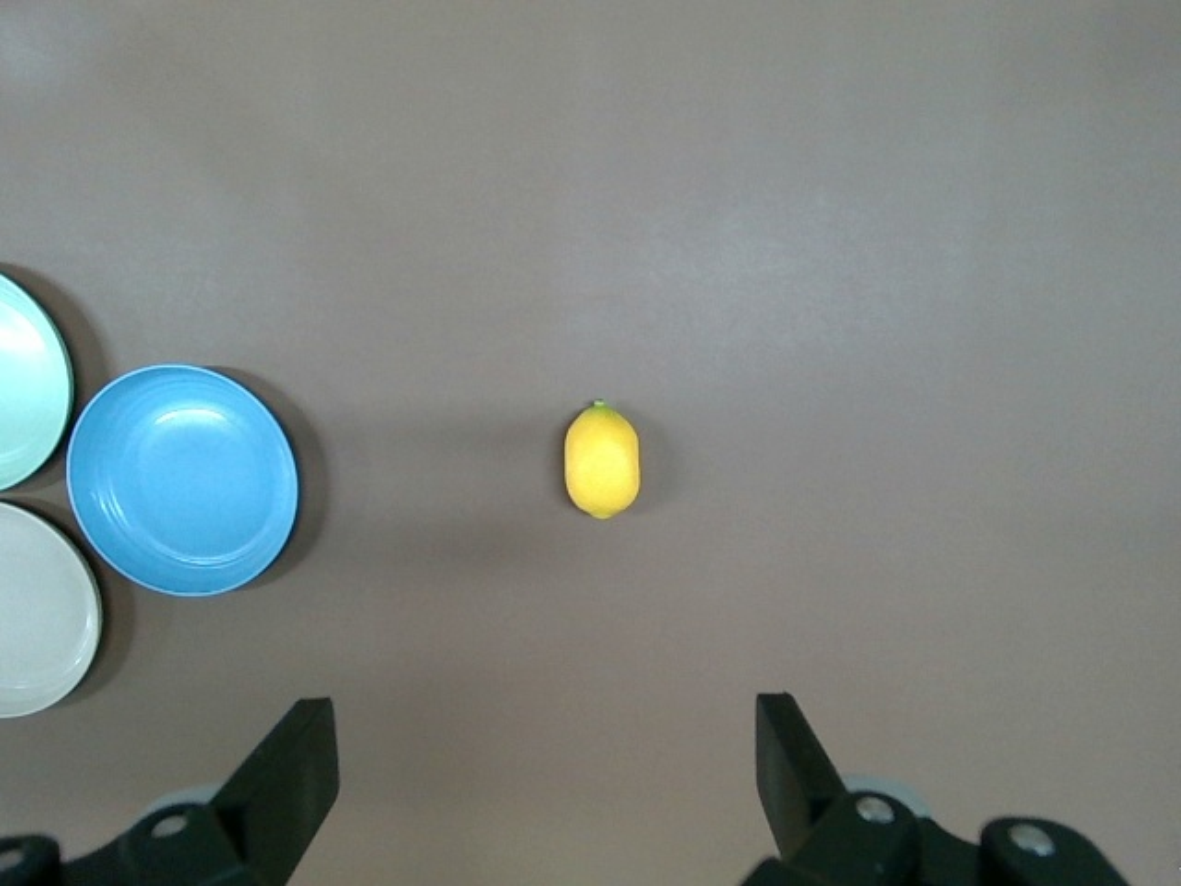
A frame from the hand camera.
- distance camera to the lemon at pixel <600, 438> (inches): 21.2
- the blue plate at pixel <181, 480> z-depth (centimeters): 60.3
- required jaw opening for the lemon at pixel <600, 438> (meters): 0.056
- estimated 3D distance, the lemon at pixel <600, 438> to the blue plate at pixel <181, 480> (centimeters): 36.3
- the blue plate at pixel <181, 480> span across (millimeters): 193
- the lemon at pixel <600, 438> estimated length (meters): 0.091
